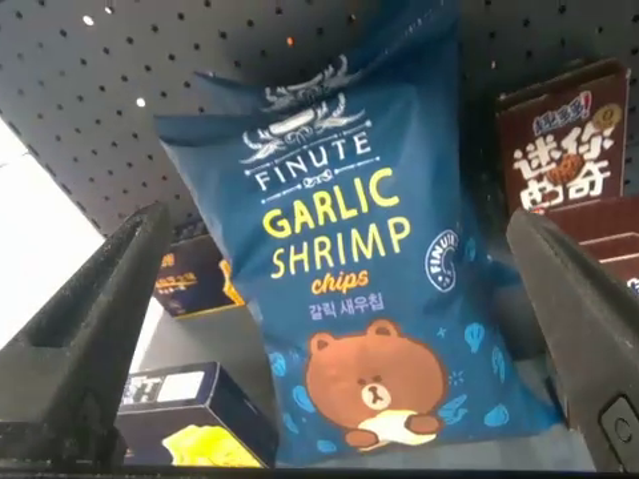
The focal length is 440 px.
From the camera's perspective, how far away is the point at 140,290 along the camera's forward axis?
0.321ft

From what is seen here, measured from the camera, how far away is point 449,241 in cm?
24.2

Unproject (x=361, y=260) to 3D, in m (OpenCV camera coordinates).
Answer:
(0.022, 0.011, 0.241)

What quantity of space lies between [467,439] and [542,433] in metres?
0.06

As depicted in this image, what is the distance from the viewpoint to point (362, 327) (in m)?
0.25

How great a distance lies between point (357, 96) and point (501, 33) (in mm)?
184

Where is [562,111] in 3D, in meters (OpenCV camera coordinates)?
(0.180, -0.095, 0.334)

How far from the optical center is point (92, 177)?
436 mm

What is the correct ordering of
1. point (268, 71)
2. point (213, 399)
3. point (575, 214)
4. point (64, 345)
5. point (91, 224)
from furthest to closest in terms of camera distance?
point (91, 224)
point (268, 71)
point (213, 399)
point (575, 214)
point (64, 345)

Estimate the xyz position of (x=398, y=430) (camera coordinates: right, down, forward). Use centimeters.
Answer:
(4.8, 11.7, 27.1)

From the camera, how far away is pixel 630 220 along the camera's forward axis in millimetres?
216

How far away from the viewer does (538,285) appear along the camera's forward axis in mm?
108

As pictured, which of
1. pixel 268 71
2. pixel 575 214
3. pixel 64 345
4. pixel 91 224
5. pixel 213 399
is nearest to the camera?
pixel 64 345

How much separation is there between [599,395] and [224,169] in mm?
215

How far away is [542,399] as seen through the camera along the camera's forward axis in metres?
0.30

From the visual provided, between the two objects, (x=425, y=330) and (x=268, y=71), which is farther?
(x=268, y=71)

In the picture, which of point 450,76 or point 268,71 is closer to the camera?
point 450,76

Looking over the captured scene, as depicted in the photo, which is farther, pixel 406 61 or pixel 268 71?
pixel 268 71

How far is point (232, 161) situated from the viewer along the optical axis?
25.3 centimetres

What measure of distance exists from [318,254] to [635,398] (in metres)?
0.18

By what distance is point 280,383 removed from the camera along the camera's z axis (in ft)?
0.96

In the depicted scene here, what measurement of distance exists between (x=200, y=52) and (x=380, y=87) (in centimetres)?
19.3

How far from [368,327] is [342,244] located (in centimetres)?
4.9
